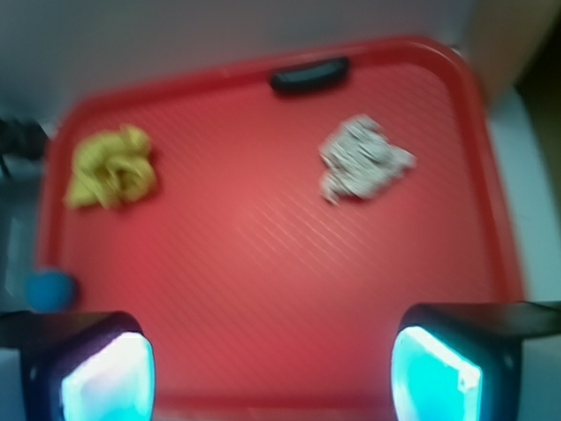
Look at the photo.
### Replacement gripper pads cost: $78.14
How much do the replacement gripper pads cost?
The replacement gripper pads cost $78.14.

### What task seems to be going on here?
Picking up or sorting small items

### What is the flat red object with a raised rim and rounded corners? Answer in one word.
Tray

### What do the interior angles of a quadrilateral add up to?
The interior angles of a quadrilateral add up to 360 degrees.

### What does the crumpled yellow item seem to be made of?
It seems to be made of soft fabric.

### How far does the camera sit from pixel <97, 192>?
30 centimetres

